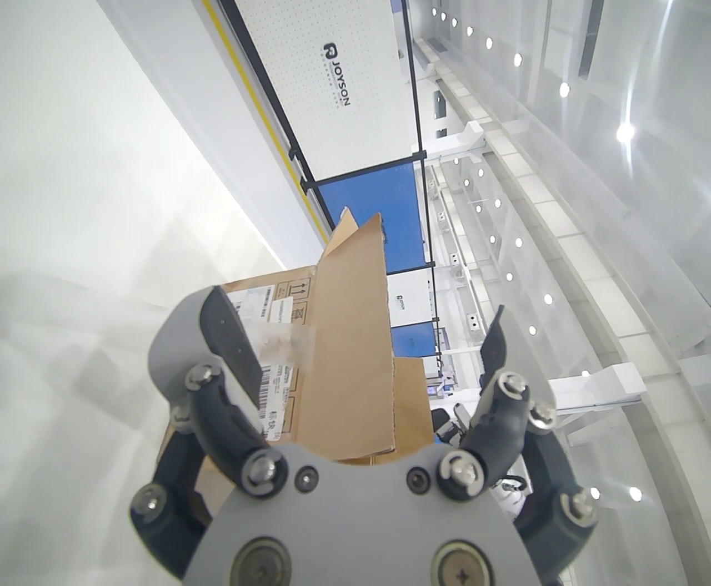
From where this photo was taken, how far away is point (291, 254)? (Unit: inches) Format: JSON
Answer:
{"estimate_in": 82.7}
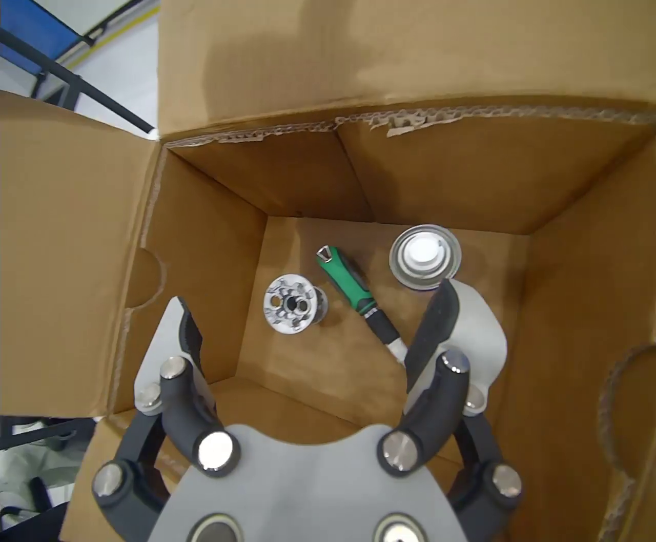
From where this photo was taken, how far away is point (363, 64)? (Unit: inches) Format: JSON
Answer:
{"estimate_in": 4.6}
